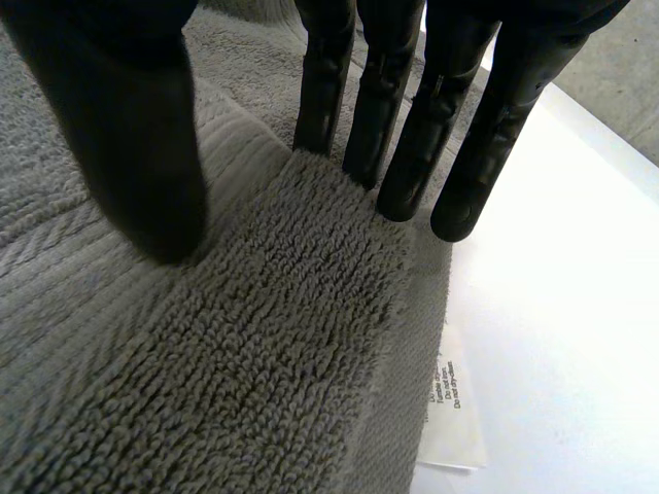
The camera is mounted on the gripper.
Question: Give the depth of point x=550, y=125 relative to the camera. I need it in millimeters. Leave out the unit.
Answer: 402

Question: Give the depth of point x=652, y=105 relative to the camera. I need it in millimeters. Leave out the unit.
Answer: 489

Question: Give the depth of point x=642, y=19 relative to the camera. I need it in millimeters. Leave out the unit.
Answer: 486

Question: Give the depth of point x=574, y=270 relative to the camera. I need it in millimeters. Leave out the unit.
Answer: 230

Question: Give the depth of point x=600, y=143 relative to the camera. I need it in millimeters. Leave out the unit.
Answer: 440

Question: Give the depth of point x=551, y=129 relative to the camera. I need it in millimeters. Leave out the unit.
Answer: 394

